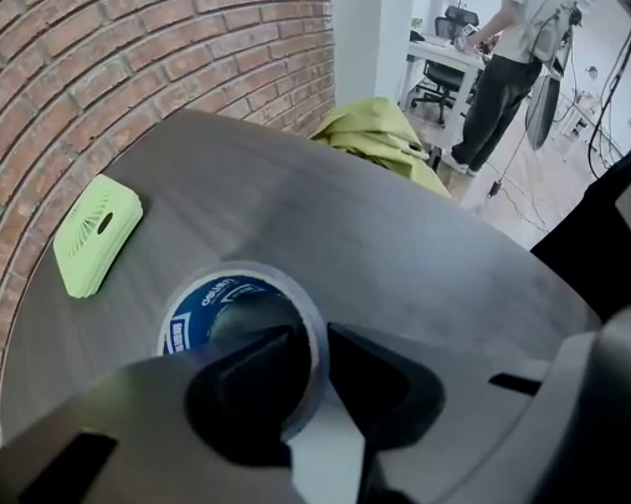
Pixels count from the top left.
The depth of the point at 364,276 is 133 mm.
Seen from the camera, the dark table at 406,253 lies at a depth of 137 mm.
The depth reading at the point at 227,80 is 337 mm.
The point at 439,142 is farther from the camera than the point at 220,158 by 1172 mm.
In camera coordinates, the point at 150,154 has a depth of 224 mm.
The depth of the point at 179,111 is 289 mm.
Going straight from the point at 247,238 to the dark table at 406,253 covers 128 mm.
